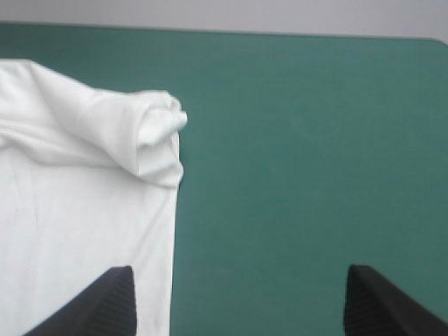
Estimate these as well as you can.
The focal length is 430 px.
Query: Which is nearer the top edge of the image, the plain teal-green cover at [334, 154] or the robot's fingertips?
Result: The plain teal-green cover at [334, 154].
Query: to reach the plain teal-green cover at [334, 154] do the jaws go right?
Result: Yes.
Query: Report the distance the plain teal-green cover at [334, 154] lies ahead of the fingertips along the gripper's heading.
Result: Around 0.379 meters.
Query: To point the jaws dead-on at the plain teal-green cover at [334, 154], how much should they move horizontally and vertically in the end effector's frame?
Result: Right 0.115 meters, down 0.074 meters.
